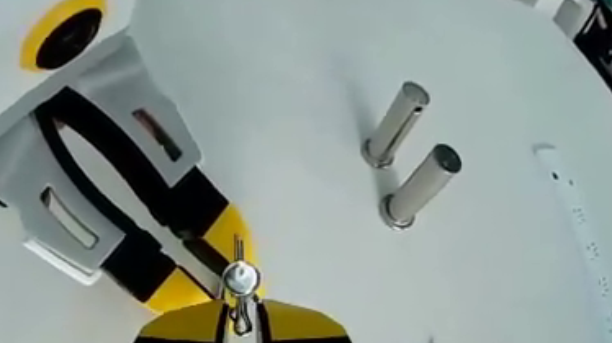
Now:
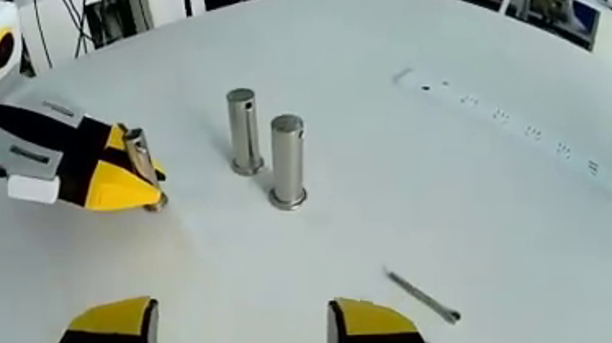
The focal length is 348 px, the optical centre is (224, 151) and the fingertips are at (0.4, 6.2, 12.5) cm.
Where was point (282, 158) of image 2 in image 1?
[421, 182]
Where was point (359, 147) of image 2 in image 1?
[477, 200]
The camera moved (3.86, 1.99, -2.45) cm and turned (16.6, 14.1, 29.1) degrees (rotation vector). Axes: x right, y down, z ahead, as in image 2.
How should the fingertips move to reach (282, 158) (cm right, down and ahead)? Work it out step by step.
Same point in image 1: (421, 182)
Lens distortion: too large to triangulate
Depth by eye: about 21.1 cm
Right of the camera = (x - centre x) * depth / focal length = (282 - 224) * 21.1 / 348 = 3.5 cm
Down from the camera = (y - centre y) * depth / focal length = (158 - 151) * 21.1 / 348 = 0.4 cm
From the fingertips = (right, down, depth) - fingertips = (3.5, 0.4, 21.1) - (0.4, 6.2, 12.5) = (3.1, -5.8, 8.6) cm
If I closed now, would that point be between the fingertips? no
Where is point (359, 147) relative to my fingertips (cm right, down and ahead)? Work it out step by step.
Same point in image 1: (477, 200)
Lens distortion: too large to triangulate
Depth by eye: about 27.8 cm
Right of the camera: about 11.4 cm
Down from the camera: about -0.3 cm
From the fingertips = (right, down, depth) - fingertips = (11.4, -0.3, 27.8) - (0.4, 6.2, 12.5) = (11.0, -6.5, 15.3) cm
If I closed now, would that point be between the fingertips? no
